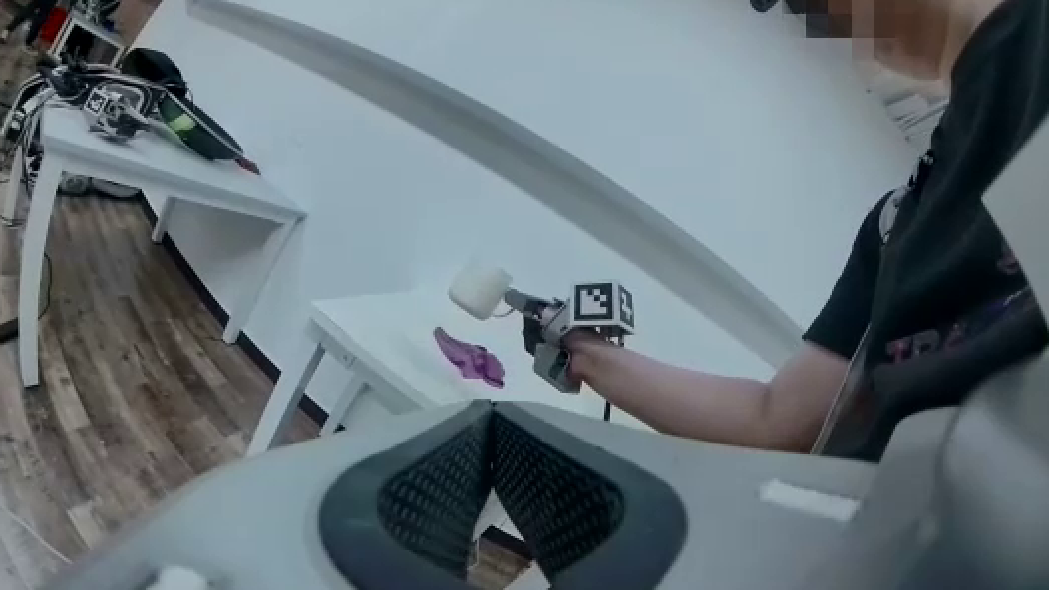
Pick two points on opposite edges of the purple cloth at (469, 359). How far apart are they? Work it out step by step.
Physical span ≈ 18.3 cm
Edge pixels: (441, 347), (503, 375)
Apparent span = sqrt((503 - 441)^2 + (375 - 347)^2) = 68 px
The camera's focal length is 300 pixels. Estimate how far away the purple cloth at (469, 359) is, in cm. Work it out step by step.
Distance = focal length * physical span / apparent span = 300 * 18.3 / 68 = 80.7 cm
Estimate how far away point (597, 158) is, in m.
0.95
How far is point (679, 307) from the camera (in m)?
1.03
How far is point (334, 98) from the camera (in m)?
1.24
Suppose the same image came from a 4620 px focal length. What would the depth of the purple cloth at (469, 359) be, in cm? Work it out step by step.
Distance = focal length * physical span / apparent span = 4620 * 18.3 / 68 = 1243.3 cm
